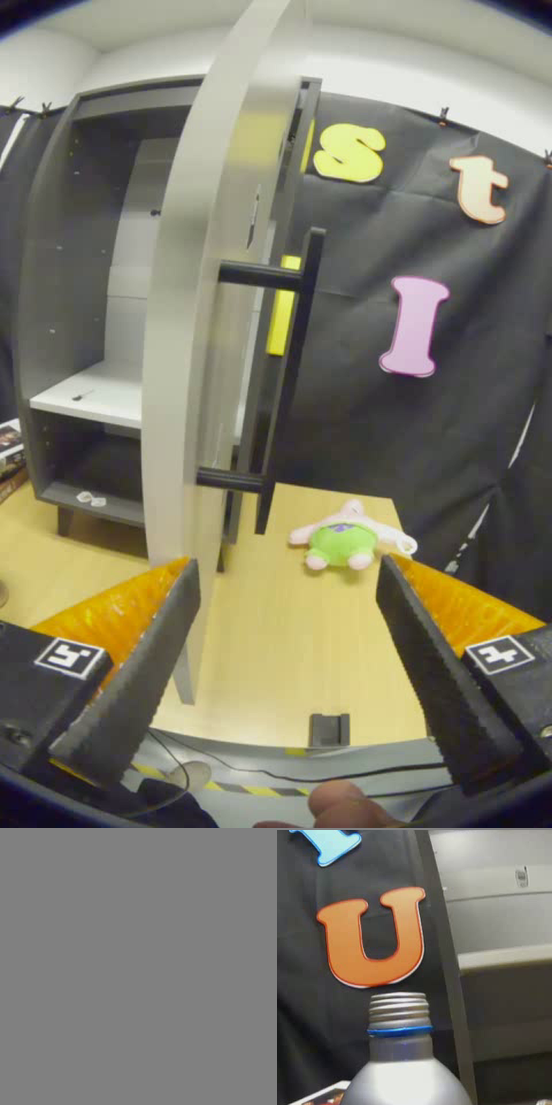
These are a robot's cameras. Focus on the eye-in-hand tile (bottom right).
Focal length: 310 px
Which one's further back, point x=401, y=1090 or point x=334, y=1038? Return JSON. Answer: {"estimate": "point x=334, y=1038"}
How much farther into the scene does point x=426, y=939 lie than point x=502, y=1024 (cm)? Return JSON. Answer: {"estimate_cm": 24.5}
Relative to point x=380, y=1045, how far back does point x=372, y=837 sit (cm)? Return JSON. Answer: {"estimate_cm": 77.8}
